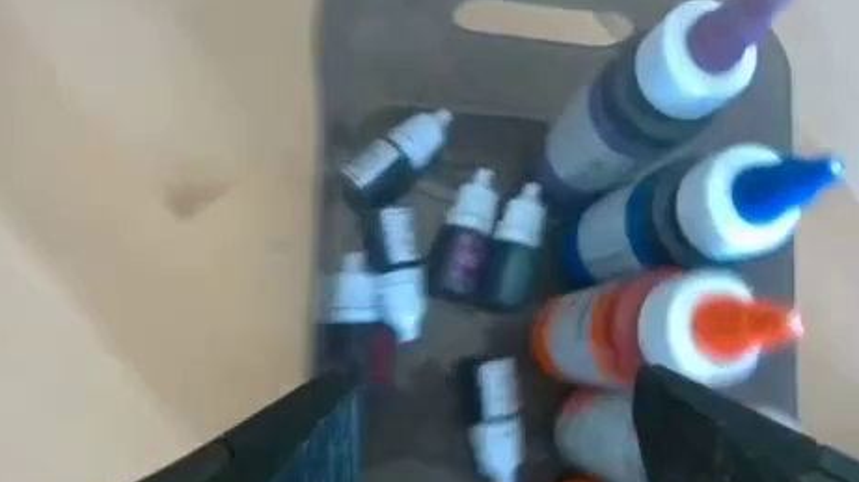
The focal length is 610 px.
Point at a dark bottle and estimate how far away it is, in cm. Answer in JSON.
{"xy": [463, 239], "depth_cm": 22.8}
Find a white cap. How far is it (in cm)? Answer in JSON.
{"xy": [520, 227], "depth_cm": 23.0}
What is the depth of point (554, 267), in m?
0.241
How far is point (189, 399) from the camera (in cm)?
22.3
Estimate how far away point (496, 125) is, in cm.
25.1
